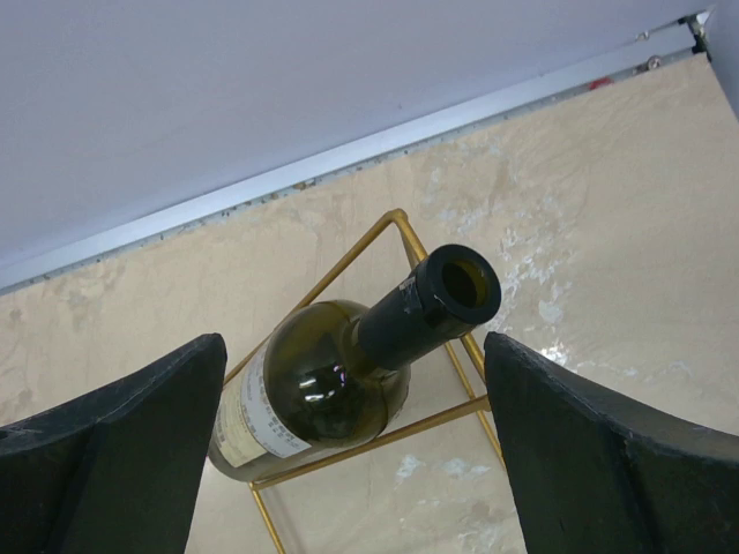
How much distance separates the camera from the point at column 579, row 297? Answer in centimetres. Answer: 39.3 cm.
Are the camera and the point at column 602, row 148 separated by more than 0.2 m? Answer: Yes
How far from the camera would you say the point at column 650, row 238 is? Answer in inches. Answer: Close to 15.5 in.
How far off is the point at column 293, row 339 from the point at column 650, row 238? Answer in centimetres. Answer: Around 30.5 cm.
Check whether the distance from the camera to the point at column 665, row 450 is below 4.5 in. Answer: Yes
